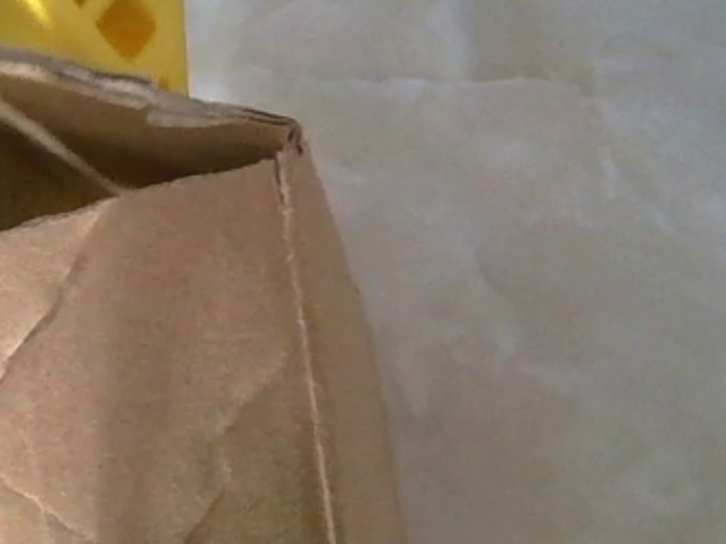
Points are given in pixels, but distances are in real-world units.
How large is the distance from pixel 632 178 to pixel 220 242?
0.527 feet

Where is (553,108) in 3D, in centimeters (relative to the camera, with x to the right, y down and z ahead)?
(4.9, -4.3, 23.4)

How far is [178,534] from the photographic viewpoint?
0.09m

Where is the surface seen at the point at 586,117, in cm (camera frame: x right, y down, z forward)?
(5.7, -4.0, 23.2)

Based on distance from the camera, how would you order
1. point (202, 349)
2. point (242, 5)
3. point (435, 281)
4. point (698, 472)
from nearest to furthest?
point (202, 349), point (698, 472), point (435, 281), point (242, 5)

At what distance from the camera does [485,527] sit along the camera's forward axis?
222 mm

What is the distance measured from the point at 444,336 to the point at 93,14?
12.8 cm

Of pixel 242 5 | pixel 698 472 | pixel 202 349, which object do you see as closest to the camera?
pixel 202 349

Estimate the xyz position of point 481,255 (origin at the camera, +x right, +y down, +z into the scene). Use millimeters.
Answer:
(30, -4, 233)

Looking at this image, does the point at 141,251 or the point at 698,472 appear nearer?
the point at 141,251

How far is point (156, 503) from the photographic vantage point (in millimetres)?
87

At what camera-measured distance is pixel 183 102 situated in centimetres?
9.6

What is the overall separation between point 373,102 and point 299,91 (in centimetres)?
2.3

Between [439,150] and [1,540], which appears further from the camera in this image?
[439,150]

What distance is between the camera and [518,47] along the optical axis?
0.24 meters

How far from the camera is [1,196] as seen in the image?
0.371 feet

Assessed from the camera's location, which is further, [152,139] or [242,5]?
[242,5]

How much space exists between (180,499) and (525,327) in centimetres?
15.3

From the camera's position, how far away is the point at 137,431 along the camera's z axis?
8.9cm

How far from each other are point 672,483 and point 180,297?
16.1cm

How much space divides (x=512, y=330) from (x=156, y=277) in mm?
150

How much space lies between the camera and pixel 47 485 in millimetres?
91

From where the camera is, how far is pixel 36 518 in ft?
0.30
